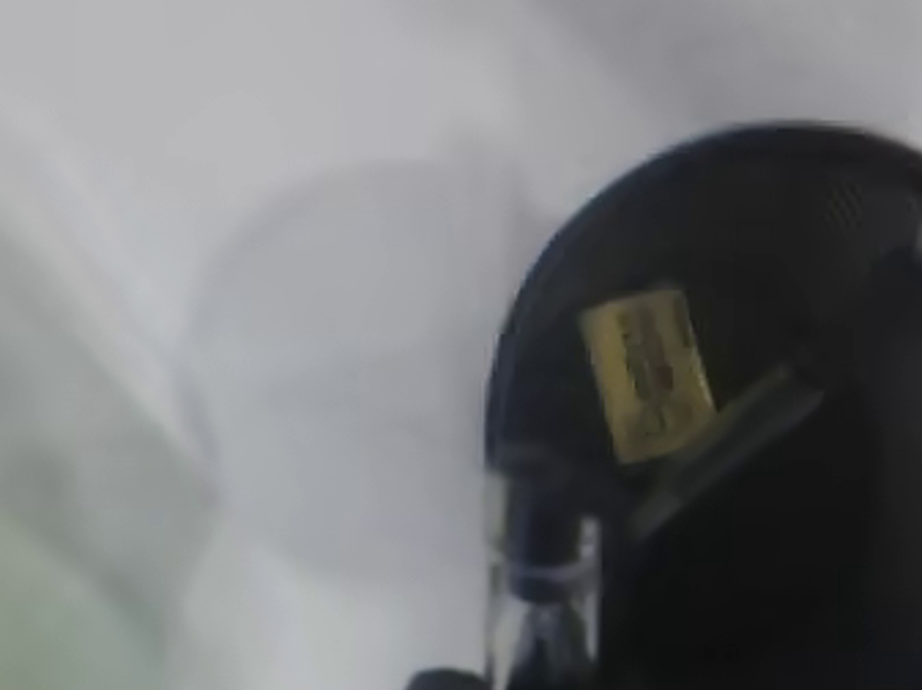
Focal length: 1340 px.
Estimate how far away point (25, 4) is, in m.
0.28
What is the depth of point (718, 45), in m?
0.29
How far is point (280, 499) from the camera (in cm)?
27.9
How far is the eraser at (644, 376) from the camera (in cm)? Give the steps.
Real size: about 2.1 cm
Edges: (596, 390), (702, 361)
Apparent size = sqrt((702 - 596)^2 + (390 - 361)^2) = 110 px
Depth = focal length * real size / apparent size = 1340 * 2.1 / 110 = 25.6 cm
